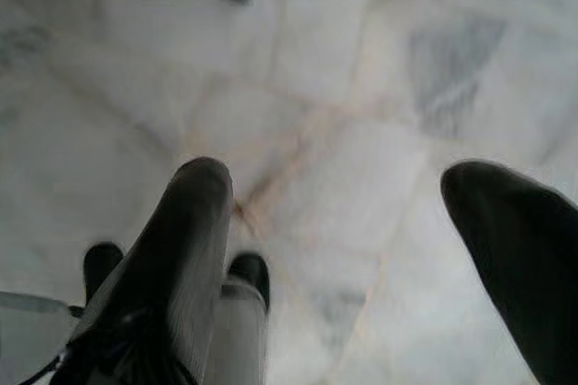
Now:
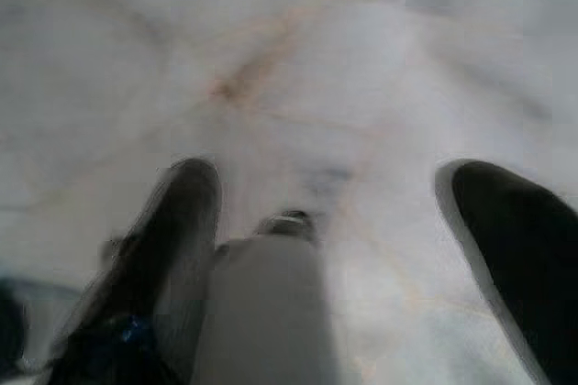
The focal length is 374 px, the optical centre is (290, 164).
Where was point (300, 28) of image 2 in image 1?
[313, 147]
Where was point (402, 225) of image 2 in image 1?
[416, 352]
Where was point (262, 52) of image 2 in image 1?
[274, 170]
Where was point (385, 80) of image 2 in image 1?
[398, 203]
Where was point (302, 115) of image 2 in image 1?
[316, 238]
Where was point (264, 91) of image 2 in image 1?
[277, 211]
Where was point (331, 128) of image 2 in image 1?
[345, 252]
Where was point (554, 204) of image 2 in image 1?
on the gripper
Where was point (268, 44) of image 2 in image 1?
[280, 161]
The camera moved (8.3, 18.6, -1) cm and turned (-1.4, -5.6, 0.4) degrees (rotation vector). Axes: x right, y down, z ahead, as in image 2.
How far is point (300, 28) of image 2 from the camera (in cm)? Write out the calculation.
Same point in image 1: (313, 147)
Lens distortion: small
Without the rotation = (313, 147) rotated by (1.4, 5.6, -0.4) degrees = (350, 137)
Parallax in y = 137 - 28 = 109 px
Pixels from centre = 137 - 164 = -27 px
Depth = (focal length * move down - pixels from centre * move ahead) / parallax = (374 * 18.6 - (-27) * (-1)) / 109 = (6956.4 - 27) / 109 = 6929.4 / 109 = 63.6 cm
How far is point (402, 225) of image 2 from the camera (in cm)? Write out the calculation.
Same point in image 1: (416, 352)
Lens distortion: small
Without the rotation = (416, 352) rotated by (1.4, 5.6, -0.4) degrees = (458, 347)
Parallax in y = 347 - 225 = 122 px
Pixels from centre = 347 - 164 = 183 px
Depth = (focal length * move down - pixels from centre * move ahead) / parallax = (374 * 18.6 - 183 * (-1)) / 122 = (6956.4 - (-183)) / 122 = 7139.4 / 122 = 58.5 cm
